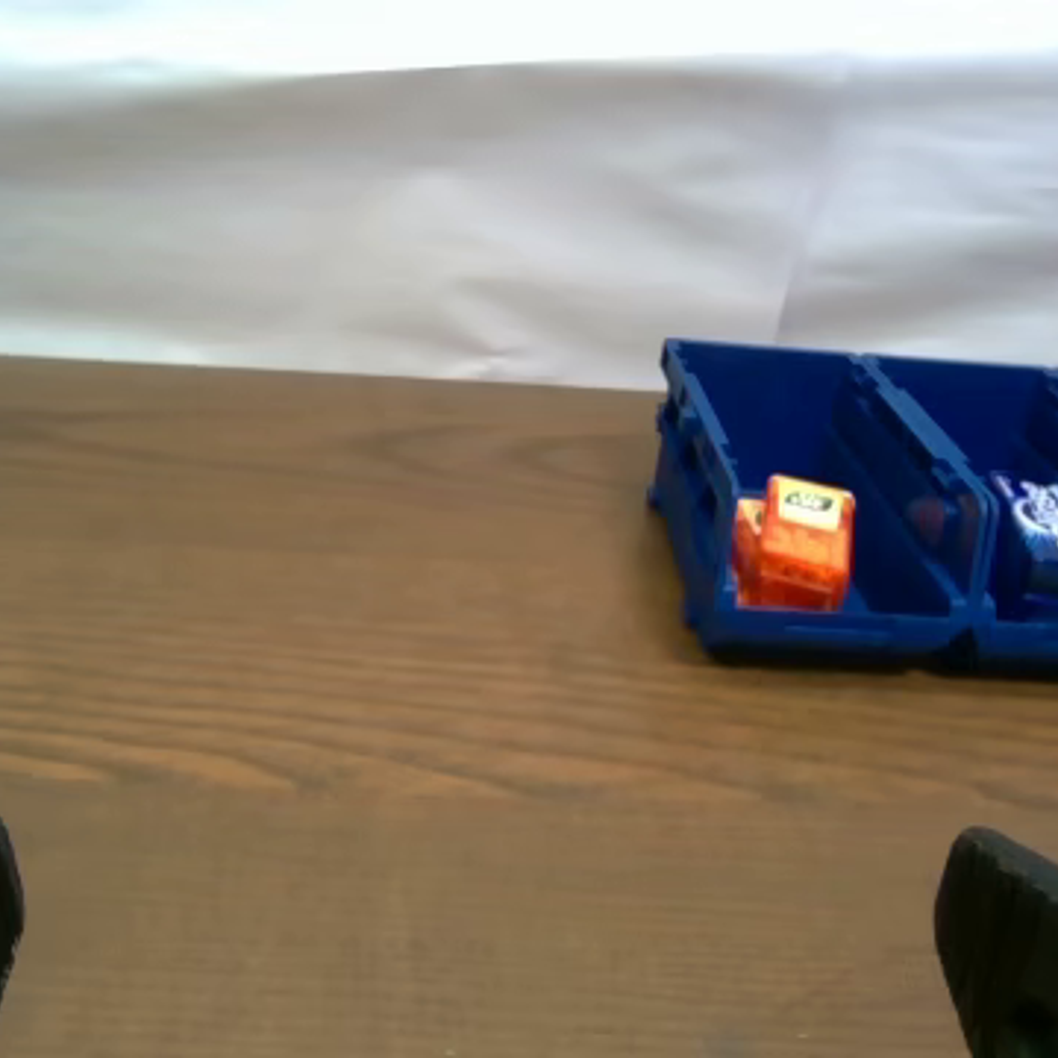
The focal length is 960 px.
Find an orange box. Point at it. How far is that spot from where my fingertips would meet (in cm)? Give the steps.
Where the fingertips would meet: at (461, 884), depth ≈ 9.6 cm
Orange box: at (809, 515), depth ≈ 40.1 cm
Forward = object depth − fingertip depth = 40.1 − 9.6 = 30.5 cm
Right of the fingertips ≈ 14.8 cm
Down from the fingertips ≈ -4.2 cm
Distance = √(forward² + right² + down²) = √(30.5² + 14.8² + (-4.2)²) = 34.2 cm
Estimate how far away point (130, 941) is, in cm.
27.3
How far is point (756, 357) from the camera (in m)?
0.477
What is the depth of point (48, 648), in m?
0.379
